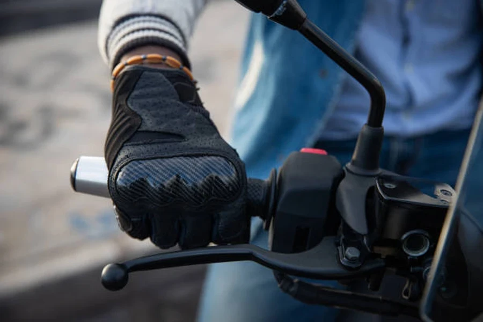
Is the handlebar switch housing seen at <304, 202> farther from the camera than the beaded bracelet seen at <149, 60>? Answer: no
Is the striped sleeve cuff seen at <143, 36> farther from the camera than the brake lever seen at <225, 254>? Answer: yes
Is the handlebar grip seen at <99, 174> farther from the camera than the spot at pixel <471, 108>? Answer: no
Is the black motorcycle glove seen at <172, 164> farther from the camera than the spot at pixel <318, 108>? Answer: no
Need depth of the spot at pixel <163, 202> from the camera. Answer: 62.2 cm or so.
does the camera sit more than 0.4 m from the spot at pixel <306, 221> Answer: yes
